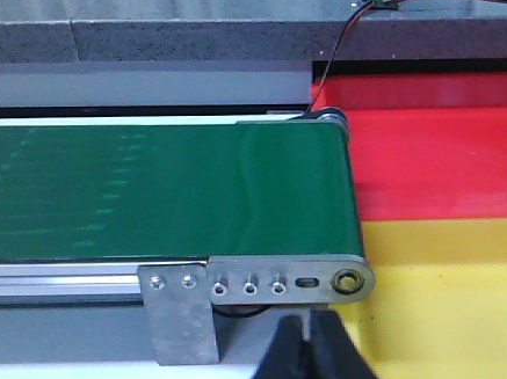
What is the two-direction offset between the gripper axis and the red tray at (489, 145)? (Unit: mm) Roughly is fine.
Right 160 millimeters, down 62 millimeters.

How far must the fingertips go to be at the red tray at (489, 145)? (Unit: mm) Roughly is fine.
437 millimeters.

